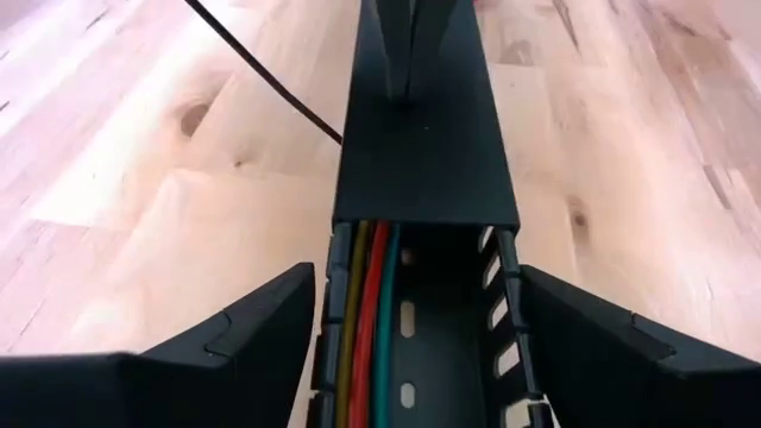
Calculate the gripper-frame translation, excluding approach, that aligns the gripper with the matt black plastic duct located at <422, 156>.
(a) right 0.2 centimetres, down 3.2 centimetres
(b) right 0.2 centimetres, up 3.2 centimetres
b
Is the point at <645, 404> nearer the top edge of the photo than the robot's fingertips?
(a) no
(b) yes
a
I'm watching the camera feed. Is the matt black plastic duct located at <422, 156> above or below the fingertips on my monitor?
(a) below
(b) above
b
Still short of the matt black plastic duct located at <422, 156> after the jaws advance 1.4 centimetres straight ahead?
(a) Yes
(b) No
a
